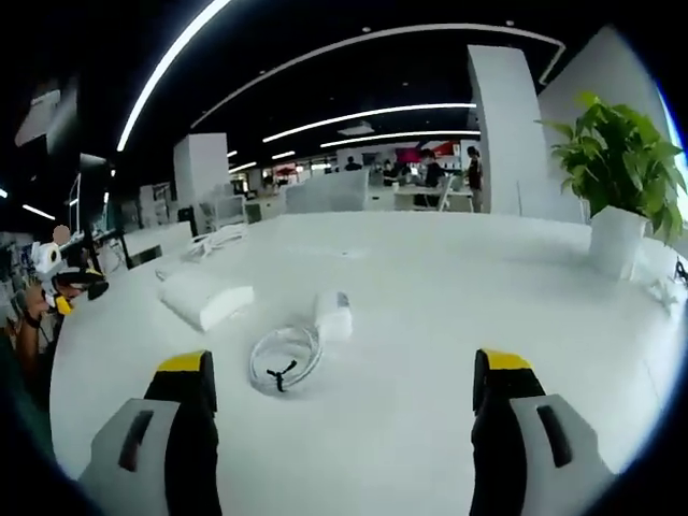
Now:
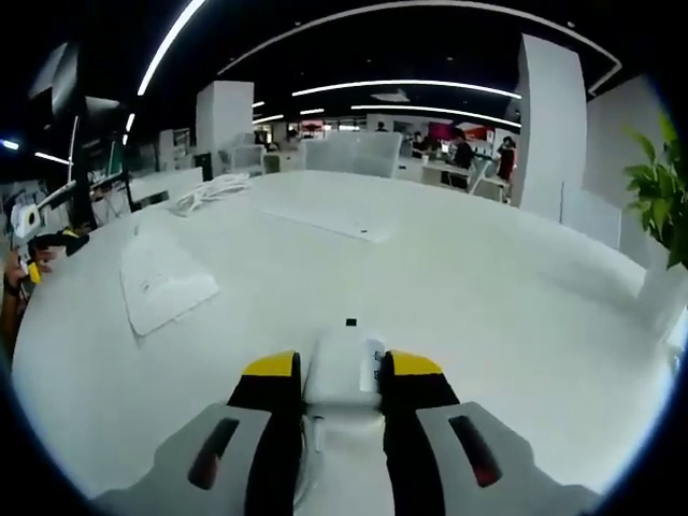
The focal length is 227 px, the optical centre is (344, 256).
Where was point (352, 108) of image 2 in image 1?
[321, 146]
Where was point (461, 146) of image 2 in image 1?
[431, 165]
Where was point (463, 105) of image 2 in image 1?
[426, 125]
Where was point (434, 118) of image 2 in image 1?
[400, 143]
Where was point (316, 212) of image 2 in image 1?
[308, 246]
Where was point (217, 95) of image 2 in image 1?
[193, 147]
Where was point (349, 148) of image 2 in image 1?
[324, 189]
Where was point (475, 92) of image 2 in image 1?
[435, 111]
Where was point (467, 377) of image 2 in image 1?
[417, 315]
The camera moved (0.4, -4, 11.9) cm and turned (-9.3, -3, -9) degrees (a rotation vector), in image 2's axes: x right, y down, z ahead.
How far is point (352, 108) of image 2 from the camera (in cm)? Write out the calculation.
Match in image 1: (321, 146)
Lens distortion: too large to triangulate
Depth by eye ≈ 445.1 cm
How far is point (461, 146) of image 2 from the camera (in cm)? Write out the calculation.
Match in image 1: (431, 165)
Lens distortion: too large to triangulate
Depth by eye ≈ 244.3 cm
